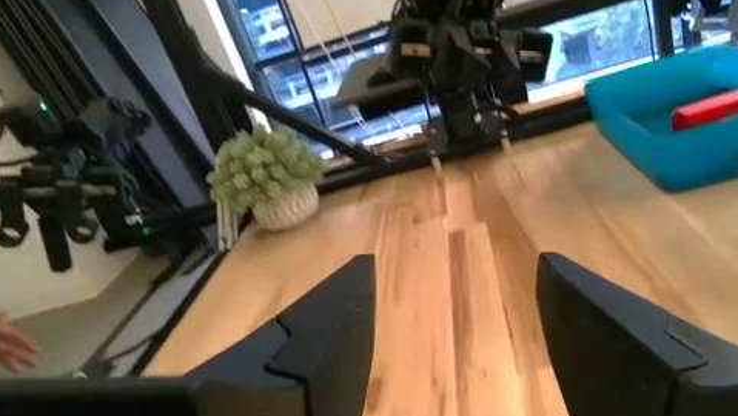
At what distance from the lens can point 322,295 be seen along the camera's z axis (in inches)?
3.34

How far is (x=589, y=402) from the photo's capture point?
80 mm

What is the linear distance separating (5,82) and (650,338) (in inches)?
106.98

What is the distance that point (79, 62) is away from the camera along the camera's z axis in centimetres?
220.9

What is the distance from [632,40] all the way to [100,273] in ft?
10.583

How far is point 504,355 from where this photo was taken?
367 mm

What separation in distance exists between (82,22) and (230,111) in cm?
193.4

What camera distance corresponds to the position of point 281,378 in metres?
0.060

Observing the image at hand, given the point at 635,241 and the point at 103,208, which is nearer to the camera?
the point at 635,241

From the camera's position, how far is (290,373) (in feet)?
0.201

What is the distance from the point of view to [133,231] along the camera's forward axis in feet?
2.775

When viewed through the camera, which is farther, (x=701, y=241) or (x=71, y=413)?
(x=701, y=241)

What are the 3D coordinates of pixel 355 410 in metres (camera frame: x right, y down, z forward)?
(-0.002, 0.034, 0.086)

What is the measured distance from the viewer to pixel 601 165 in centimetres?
57.7

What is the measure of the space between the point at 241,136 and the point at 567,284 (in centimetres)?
66.6

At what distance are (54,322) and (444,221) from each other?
8.030ft

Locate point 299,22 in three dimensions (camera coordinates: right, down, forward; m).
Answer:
(-0.414, -1.127, 3.027)

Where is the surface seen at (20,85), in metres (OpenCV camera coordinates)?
(-1.494, -0.532, 2.260)

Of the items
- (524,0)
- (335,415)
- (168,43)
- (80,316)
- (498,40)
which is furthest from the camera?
(80,316)

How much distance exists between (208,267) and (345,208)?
201 mm

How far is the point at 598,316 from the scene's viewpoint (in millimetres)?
75

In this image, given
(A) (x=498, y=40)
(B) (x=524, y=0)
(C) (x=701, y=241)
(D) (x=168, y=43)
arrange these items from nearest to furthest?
(C) (x=701, y=241) → (A) (x=498, y=40) → (D) (x=168, y=43) → (B) (x=524, y=0)

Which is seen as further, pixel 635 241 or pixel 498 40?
pixel 498 40
